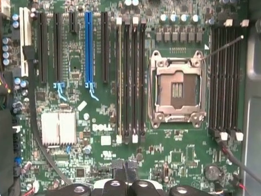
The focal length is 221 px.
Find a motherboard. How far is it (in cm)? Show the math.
Position in the image: (99, 124)
Edges: (14, 79), (244, 79)
Span in the image = 244 - 14 = 230 px
Actual span ≈ 30.5 cm
Depth = focal length · actual span / span in the image = 221 · 30.5 / 230 = 29.3 cm
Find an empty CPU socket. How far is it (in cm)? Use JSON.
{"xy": [176, 89], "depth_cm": 29.1}
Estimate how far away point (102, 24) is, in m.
0.28
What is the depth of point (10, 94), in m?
0.28
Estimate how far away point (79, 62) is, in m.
0.29
